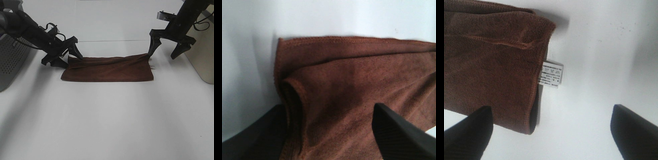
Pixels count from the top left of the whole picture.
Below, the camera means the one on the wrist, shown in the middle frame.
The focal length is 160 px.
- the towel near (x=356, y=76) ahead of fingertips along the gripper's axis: 4.3 centimeters
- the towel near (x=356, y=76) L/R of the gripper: right
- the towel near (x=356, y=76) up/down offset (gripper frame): up by 1.3 centimeters
